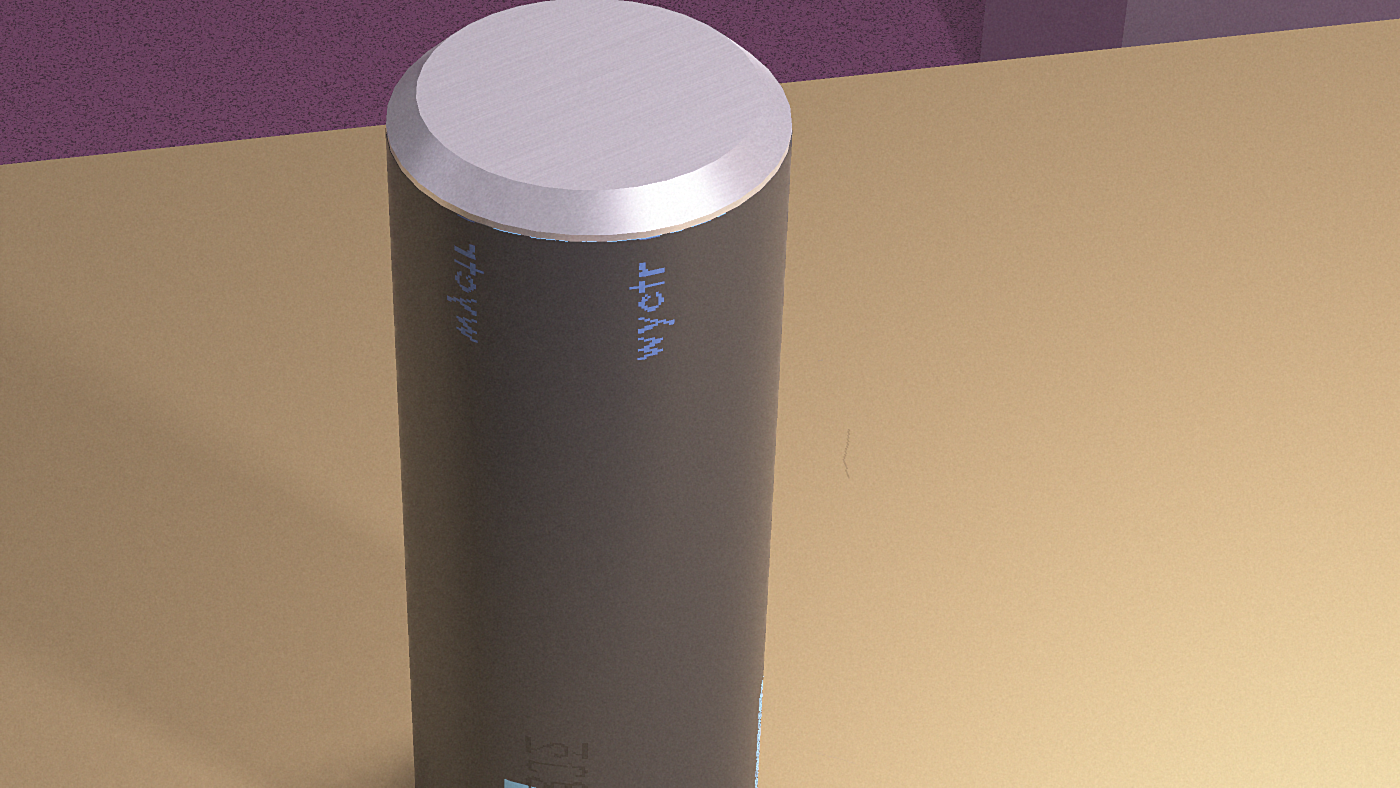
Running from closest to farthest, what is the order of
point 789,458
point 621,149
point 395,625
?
1. point 621,149
2. point 395,625
3. point 789,458

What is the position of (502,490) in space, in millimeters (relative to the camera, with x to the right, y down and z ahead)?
(-26, 13, 416)

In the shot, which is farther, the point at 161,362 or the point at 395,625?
the point at 161,362

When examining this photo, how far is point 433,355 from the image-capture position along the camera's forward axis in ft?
1.347

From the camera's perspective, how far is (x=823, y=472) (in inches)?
21.80

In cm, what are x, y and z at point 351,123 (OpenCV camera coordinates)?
(-24.2, -18.8, 216.5)

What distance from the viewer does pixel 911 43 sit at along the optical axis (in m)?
2.263

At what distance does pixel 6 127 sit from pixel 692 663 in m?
1.789

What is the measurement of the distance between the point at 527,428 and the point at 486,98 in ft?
0.142

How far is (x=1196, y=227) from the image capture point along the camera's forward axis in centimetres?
61.5

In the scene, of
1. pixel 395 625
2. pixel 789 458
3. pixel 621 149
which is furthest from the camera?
pixel 789 458

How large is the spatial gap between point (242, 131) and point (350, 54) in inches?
4.72

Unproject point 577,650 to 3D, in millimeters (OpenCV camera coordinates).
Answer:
(-17, 35, 432)

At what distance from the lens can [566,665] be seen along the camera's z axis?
1.422 ft

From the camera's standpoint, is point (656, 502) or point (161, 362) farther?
point (161, 362)

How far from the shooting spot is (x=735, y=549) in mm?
434

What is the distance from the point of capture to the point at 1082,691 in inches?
20.17

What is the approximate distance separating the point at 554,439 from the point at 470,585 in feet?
0.109

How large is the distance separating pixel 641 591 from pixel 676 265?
55 mm

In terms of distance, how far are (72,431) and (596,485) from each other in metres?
0.175

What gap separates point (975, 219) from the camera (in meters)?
0.615

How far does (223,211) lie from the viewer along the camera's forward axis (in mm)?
610
